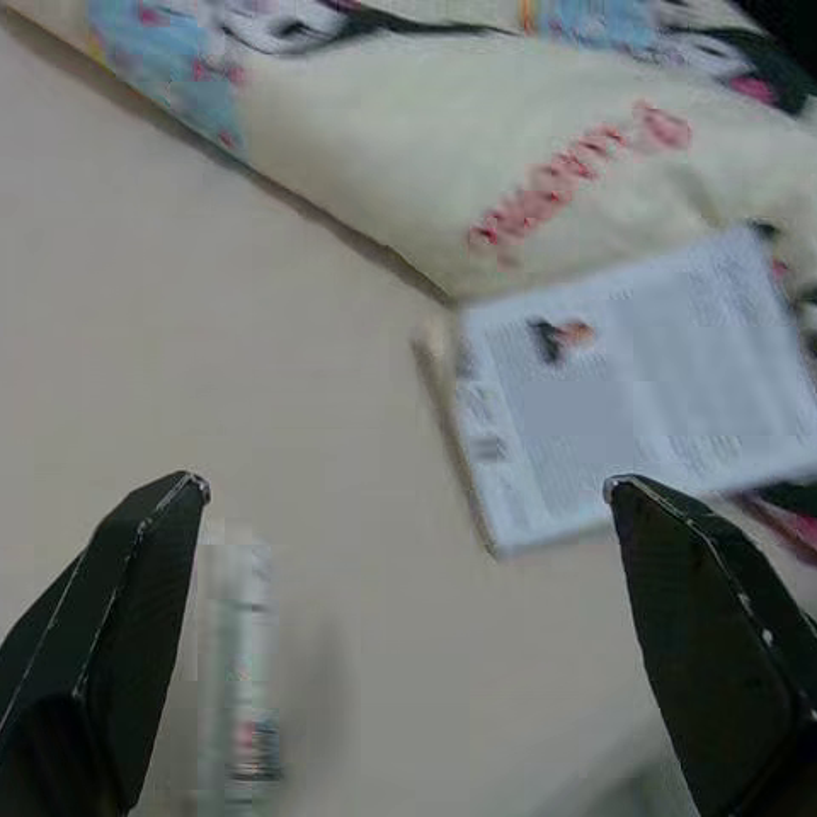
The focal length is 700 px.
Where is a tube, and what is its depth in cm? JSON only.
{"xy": [244, 683], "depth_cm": 32.8}
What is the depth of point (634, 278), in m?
0.414
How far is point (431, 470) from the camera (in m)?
0.406
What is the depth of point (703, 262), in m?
0.408
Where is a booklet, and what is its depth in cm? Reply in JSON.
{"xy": [634, 411], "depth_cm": 39.4}
